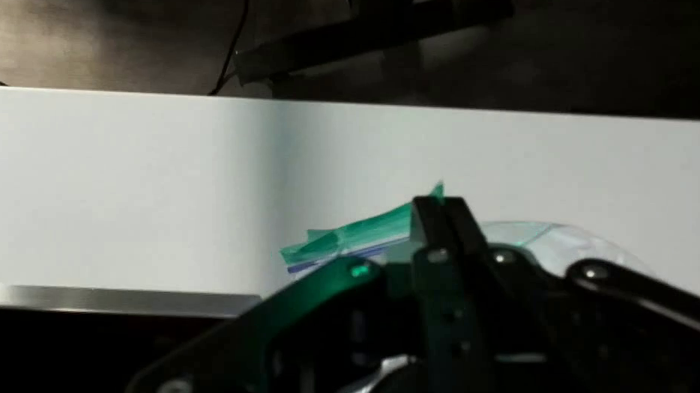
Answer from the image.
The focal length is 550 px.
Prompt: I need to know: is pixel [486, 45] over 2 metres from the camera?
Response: No.

